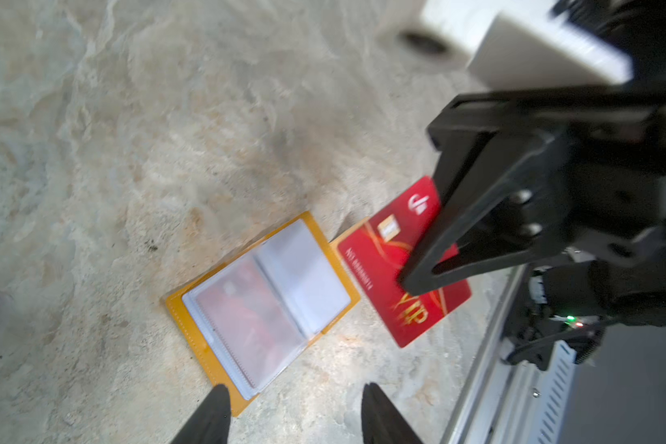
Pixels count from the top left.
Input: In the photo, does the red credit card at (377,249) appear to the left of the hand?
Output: no
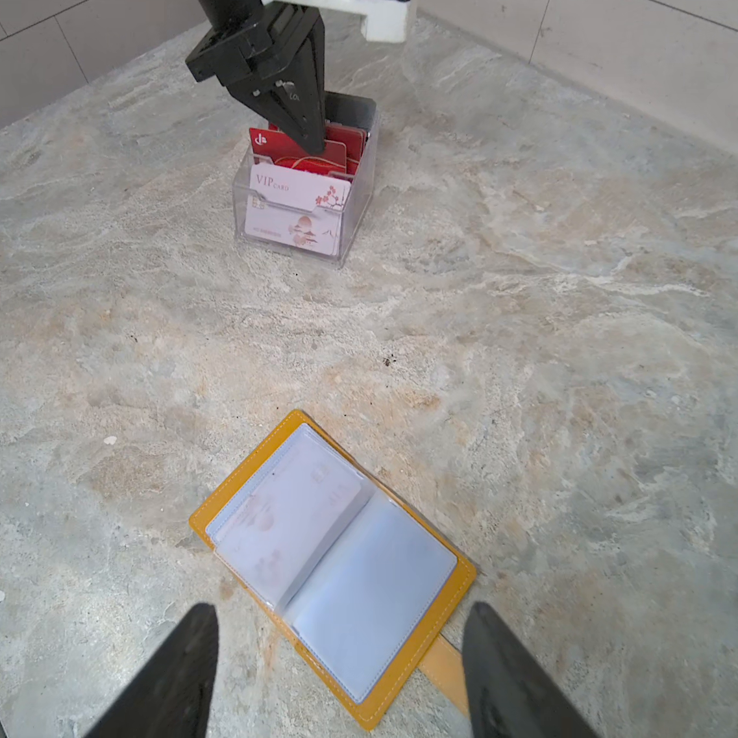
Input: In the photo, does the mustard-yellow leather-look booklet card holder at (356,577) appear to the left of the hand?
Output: no
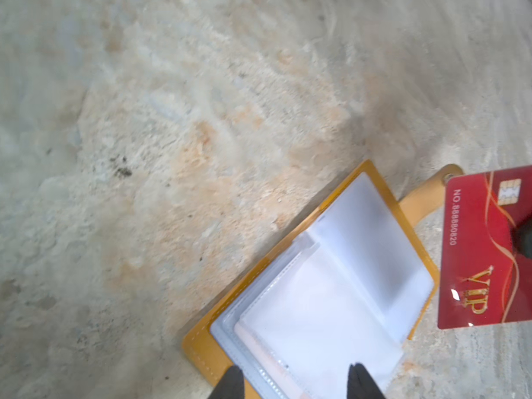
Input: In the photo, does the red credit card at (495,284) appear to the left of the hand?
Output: no
